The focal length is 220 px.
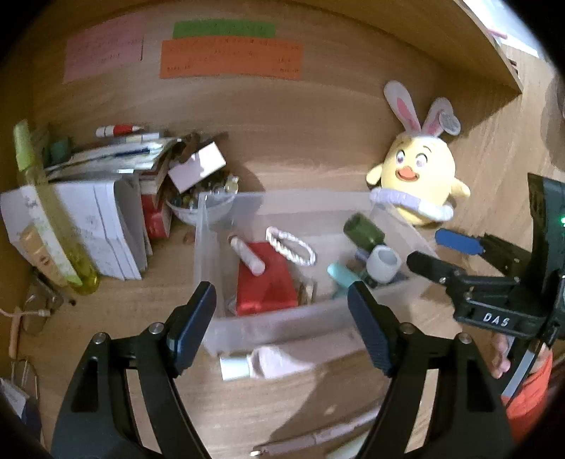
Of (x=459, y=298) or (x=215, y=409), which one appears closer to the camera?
(x=459, y=298)

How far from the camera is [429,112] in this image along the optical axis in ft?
1.06

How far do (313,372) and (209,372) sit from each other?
9.8 cm

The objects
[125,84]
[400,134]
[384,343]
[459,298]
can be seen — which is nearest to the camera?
[384,343]

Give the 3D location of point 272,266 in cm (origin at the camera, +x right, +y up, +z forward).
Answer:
(-1.1, -4.2, 24.0)

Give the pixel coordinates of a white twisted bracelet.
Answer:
(291, 245)

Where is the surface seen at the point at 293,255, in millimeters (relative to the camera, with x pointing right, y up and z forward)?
(14, -33, 270)

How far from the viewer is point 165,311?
0.20 m

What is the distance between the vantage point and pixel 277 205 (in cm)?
27.5

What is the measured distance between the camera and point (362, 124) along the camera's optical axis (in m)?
0.36

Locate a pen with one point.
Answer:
[315,437]

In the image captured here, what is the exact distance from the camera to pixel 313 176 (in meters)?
0.41

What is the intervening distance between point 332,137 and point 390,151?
4.92 inches

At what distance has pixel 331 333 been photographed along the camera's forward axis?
0.20 metres

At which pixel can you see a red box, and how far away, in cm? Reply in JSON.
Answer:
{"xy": [265, 282], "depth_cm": 21.0}

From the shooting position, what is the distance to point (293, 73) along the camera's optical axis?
273 mm

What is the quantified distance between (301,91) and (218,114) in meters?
0.14

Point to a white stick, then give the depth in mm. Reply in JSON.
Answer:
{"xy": [247, 256], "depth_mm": 234}

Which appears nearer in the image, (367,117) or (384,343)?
(384,343)

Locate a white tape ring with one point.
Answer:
(383, 263)

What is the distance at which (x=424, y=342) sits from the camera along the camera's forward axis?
0.06 meters

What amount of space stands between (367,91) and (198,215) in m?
0.35

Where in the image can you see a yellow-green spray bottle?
(49, 212)
